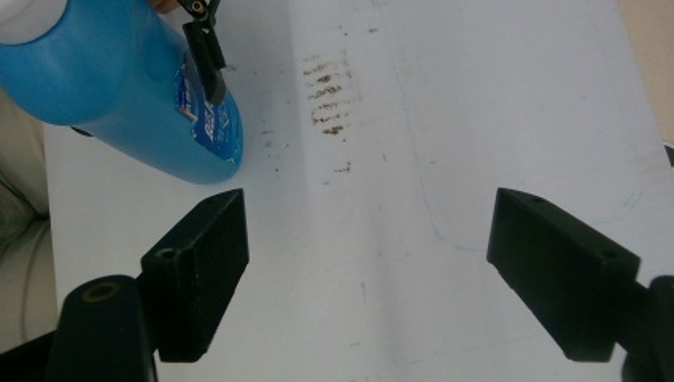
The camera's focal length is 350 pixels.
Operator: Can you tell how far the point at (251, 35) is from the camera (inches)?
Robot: Roughly 11.7 inches.
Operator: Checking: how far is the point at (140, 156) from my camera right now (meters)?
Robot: Somewhere near 0.182 meters.
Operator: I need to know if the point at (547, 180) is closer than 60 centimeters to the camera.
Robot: Yep.
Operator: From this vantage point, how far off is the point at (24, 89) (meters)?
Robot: 0.123 meters.
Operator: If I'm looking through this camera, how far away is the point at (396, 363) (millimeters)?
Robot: Around 261 millimeters.
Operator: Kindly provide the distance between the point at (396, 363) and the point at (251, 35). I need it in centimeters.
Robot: That's roughly 29.2 centimeters.
